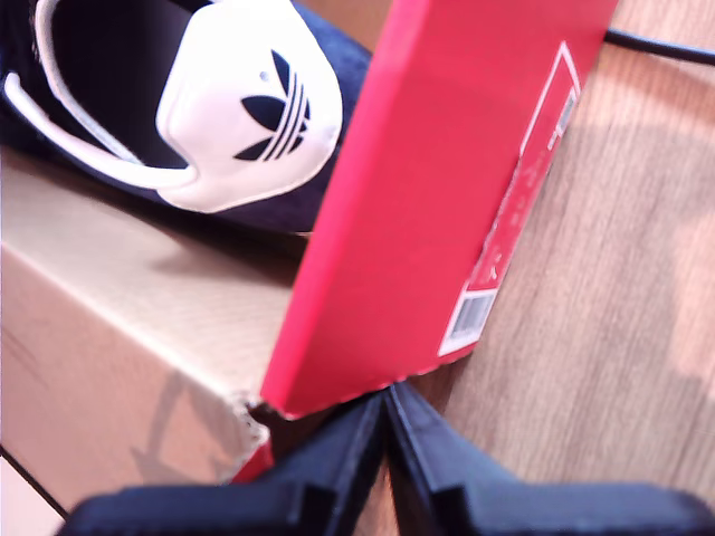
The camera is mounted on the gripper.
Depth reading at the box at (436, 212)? 10.3 centimeters
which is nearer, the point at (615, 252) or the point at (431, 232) The point at (431, 232)
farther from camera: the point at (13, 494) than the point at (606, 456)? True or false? True
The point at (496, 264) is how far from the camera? 15.9 centimeters
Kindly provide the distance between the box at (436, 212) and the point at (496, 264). 6.2 centimeters
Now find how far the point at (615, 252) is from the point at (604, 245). 0.4 centimeters
